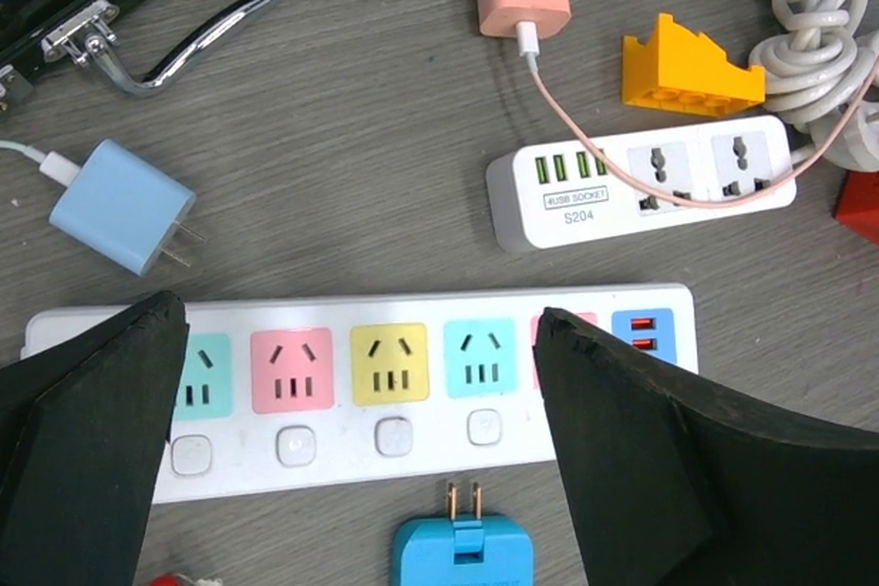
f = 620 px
Prompt: When the blue adapter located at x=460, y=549 is spotted before the yellow block located at x=682, y=77 during a straight side-to-side glance across the photo, toward which side, left or right, is the glance moving?
[A] left [B] right
Response: [B]

Prompt: From the camera's view, a person staring at the blue adapter hears 'look at the yellow block located at x=682, y=77'. Which way do they turn, left or right?
[A] right [B] left
Response: [A]

